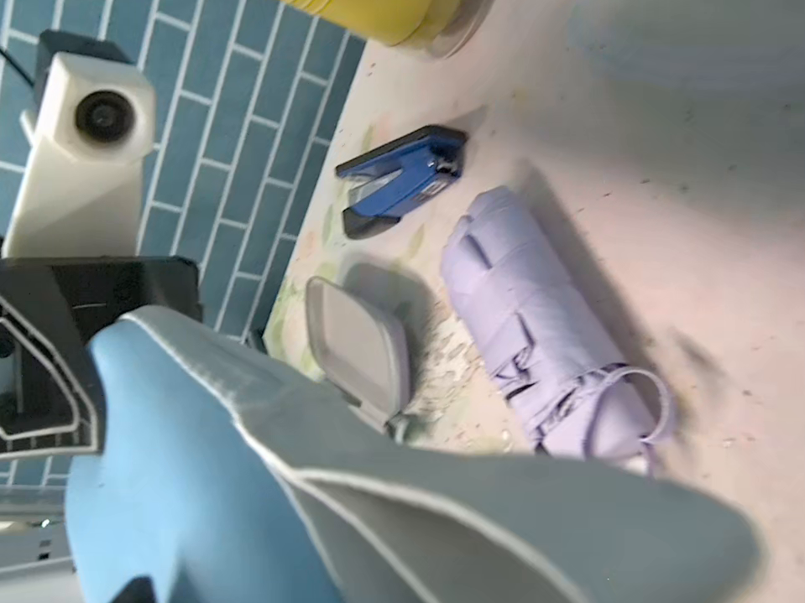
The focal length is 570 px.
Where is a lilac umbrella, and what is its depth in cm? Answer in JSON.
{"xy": [546, 319], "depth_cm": 28.9}
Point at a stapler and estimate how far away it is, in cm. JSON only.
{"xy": [399, 176], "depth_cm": 45.2}
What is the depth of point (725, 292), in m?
0.247
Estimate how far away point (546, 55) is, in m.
0.371
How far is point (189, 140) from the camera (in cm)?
66.3
